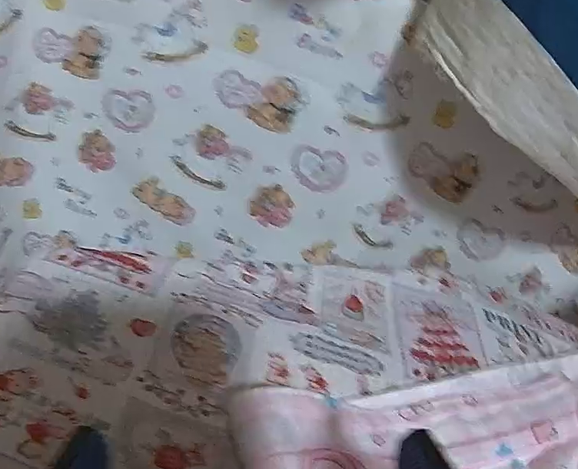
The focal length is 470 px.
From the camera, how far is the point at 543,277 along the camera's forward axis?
13.11 inches

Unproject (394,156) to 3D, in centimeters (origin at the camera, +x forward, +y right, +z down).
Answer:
(29.7, 6.8, -5.1)

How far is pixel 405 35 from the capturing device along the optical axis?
0.838ft

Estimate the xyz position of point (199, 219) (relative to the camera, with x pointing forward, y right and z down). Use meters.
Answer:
(0.335, -0.064, -0.011)

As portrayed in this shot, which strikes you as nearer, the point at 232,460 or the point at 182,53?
the point at 232,460

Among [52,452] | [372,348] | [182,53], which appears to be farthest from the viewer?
[182,53]

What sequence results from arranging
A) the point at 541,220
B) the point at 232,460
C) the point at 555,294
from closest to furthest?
the point at 232,460 → the point at 541,220 → the point at 555,294

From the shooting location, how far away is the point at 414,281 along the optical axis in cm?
27.7

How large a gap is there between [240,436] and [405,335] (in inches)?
4.59

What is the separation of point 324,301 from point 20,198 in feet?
0.800

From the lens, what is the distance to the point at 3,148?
0.287 metres

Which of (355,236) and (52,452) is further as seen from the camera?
(355,236)

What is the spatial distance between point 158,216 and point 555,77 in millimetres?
271

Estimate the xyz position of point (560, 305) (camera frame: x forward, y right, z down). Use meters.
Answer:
(0.346, 0.229, 0.051)

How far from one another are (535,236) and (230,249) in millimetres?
227

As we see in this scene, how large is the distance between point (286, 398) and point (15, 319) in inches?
4.36

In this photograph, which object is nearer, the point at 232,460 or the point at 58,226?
the point at 232,460

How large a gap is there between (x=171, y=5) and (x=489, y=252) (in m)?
0.269

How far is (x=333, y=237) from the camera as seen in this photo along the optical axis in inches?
12.90

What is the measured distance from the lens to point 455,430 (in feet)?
0.617

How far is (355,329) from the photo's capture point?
23.2cm

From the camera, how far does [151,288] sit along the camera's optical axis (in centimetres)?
19.9

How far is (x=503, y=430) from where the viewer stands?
195 millimetres
